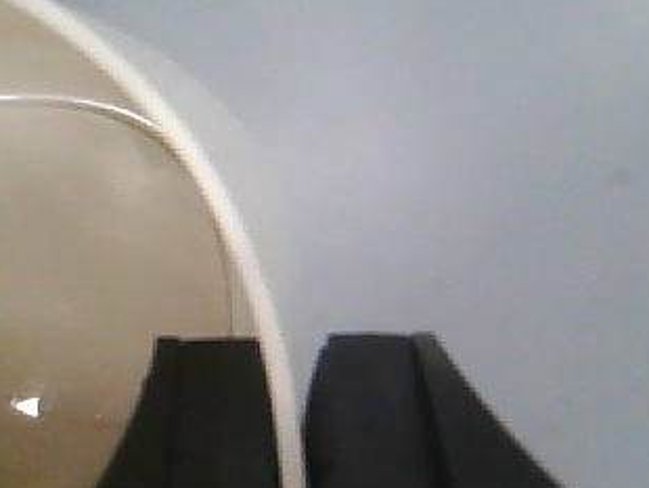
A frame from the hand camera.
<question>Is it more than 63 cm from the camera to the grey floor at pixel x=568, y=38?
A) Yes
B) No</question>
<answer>A)</answer>
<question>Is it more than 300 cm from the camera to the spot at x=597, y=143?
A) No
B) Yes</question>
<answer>A)</answer>
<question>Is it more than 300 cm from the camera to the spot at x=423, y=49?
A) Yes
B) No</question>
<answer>B)</answer>
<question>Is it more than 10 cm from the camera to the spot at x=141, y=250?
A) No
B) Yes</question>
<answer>B)</answer>
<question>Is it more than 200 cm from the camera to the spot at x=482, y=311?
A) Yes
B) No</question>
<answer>B)</answer>
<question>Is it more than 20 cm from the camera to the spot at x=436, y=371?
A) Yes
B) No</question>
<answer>B)</answer>
